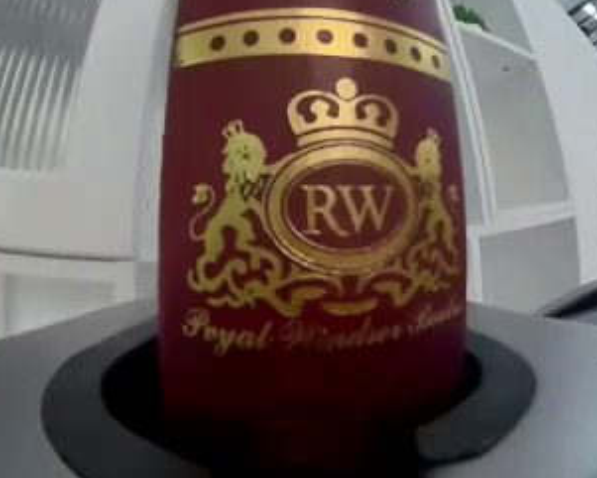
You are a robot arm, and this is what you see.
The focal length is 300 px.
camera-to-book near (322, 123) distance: 4.9 cm
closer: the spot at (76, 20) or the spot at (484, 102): the spot at (76, 20)
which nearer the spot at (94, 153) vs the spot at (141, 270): the spot at (94, 153)
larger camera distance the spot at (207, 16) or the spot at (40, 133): the spot at (40, 133)
